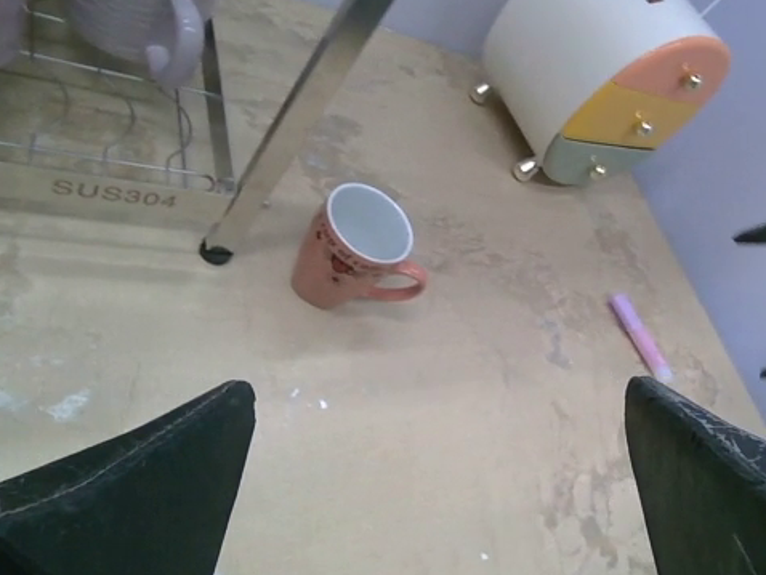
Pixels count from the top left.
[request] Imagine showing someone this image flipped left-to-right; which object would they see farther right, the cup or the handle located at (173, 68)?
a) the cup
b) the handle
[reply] b) the handle
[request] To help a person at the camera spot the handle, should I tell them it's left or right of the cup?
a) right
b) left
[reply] b) left
